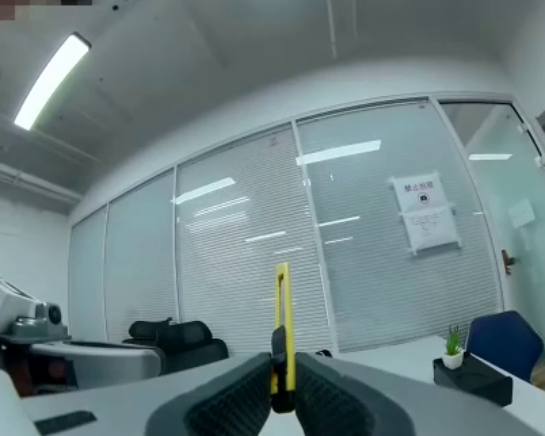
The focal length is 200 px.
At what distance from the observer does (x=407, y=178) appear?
1.119 meters

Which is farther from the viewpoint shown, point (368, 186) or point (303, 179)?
point (303, 179)

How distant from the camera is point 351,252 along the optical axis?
43.42 inches

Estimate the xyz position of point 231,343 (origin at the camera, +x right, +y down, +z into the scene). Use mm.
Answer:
(-276, 789, 1137)

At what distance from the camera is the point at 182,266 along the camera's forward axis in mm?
1433

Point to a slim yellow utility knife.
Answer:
(281, 318)

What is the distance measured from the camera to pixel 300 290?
1.119 metres

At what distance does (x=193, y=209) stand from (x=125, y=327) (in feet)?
4.073

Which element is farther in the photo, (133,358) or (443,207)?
(443,207)

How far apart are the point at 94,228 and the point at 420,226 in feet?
10.276

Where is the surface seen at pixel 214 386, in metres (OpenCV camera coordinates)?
(-0.023, 0.061, 0.058)

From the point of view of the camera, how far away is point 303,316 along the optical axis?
3.494 feet

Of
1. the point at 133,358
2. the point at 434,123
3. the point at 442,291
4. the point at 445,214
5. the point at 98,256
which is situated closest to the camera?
the point at 133,358

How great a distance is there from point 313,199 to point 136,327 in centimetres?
148.4

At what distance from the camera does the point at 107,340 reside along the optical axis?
149.1cm

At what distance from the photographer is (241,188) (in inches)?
57.87

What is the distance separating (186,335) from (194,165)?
132.0 centimetres

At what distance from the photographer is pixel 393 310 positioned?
921 millimetres
